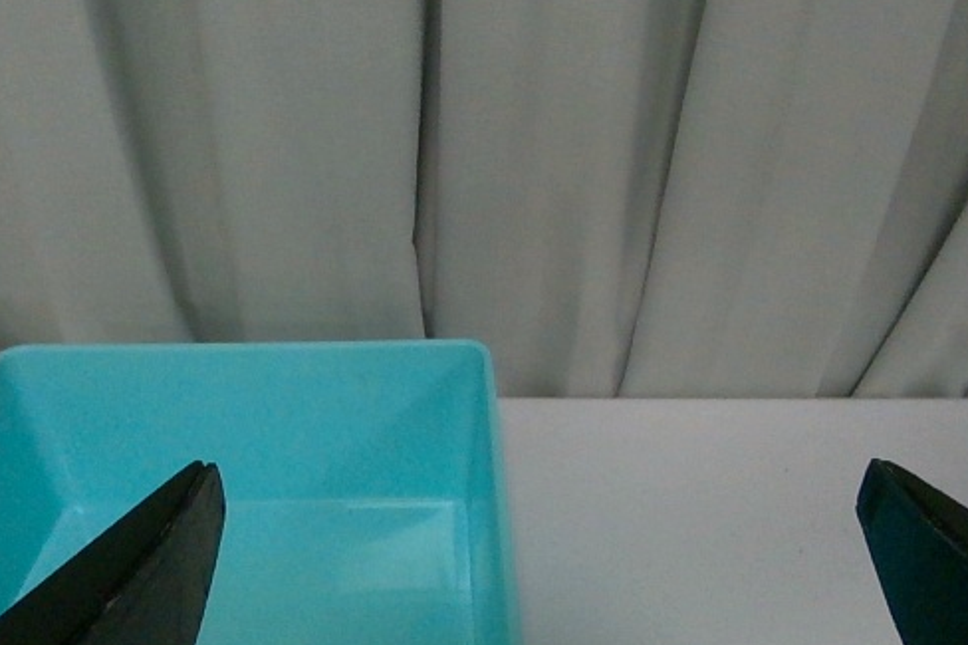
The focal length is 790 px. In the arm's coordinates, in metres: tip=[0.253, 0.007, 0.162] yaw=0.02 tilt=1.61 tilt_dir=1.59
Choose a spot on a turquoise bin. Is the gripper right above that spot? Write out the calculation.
Turquoise bin: pixel (360, 642)
Spot straight below the gripper: below the picture
Offset right in the picture ≈ -0.048 m
Offset up in the picture ≈ 0.170 m
Picture right, in the arm's axes = (cos(yaw), sin(yaw)) = (cos(0.02), sin(0.02)) = (1.000, 0.020)
Picture up, in the arm's axes = (-sin(yaw), cos(yaw)) = (-0.020, 1.000)
Move = offset right · picture right + offset up · picture up = -0.048 · (1.000, 0.020) + 0.170 · (-0.020, 1.000) = (-0.051, 0.169) m
Goal = tip + move = (0.253, 0.007) + (-0.051, 0.169) = (0.202, 0.176) m
Distance to move = √((-0.051)² + 0.169²) = 0.177 m
Lined up (within 0.02 m)? 0.177 ≥ 0.02, so no
